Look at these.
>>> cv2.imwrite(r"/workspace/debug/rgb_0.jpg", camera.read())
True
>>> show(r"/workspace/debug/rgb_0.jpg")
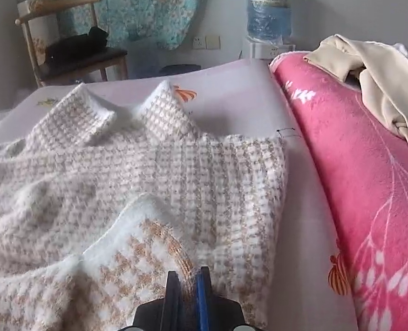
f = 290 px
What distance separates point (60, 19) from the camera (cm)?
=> 146 cm
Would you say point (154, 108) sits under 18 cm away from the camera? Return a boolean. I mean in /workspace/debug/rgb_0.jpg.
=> False
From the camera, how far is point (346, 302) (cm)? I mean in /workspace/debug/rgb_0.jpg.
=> 18 cm
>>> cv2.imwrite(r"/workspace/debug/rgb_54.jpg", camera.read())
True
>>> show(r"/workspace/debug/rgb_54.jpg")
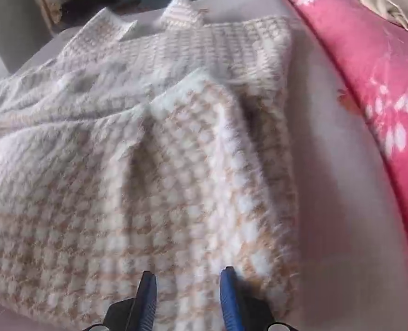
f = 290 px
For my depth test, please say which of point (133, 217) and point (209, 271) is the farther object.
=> Point (133, 217)
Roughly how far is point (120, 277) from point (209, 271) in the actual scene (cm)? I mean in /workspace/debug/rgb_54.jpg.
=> 5 cm
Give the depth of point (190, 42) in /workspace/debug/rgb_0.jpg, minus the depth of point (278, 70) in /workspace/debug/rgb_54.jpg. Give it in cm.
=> 144 cm
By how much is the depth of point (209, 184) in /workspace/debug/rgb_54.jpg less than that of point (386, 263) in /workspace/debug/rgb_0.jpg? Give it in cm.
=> 3 cm
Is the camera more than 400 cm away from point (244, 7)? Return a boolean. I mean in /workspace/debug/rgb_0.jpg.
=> False
